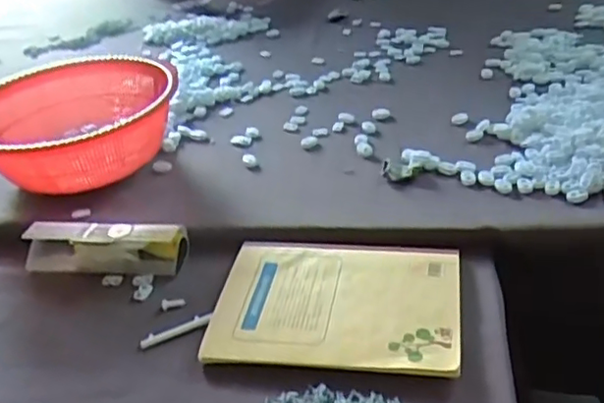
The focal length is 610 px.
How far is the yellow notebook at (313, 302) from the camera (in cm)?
52.7
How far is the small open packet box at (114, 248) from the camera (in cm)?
59.2
